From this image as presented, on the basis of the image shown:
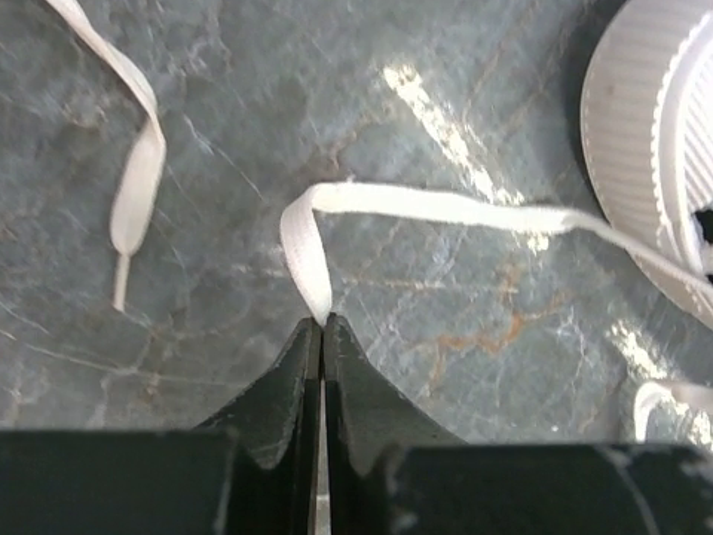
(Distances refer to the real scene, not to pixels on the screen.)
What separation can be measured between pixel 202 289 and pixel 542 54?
0.403ft

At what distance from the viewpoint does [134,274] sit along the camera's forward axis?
165 millimetres

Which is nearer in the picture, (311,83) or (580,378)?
(311,83)

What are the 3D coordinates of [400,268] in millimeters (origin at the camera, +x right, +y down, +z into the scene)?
(13, 0, 183)

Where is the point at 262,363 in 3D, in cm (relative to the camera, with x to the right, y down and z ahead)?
(-3.0, 3.0, 18.2)

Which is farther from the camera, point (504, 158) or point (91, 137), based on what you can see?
point (504, 158)

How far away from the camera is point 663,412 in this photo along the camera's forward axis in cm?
22.4

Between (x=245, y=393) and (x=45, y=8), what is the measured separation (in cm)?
11.5

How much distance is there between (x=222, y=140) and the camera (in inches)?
6.30

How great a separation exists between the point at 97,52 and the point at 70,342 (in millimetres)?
82

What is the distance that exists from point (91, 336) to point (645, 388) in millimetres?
192

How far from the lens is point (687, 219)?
159 millimetres

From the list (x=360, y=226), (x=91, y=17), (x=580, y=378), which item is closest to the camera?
(x=91, y=17)

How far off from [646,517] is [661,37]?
0.488 feet

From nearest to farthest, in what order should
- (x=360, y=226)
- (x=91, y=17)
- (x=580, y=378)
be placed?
(x=91, y=17) → (x=360, y=226) → (x=580, y=378)

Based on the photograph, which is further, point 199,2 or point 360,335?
point 360,335

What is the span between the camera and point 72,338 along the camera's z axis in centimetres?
16.6

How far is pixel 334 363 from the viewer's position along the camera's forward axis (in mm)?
110

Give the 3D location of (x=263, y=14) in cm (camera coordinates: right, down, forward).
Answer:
(-2.5, -6.8, 15.4)

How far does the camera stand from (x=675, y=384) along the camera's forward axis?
0.714 ft

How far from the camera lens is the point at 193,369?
0.18 meters

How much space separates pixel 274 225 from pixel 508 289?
8.0cm

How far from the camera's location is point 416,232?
181 mm
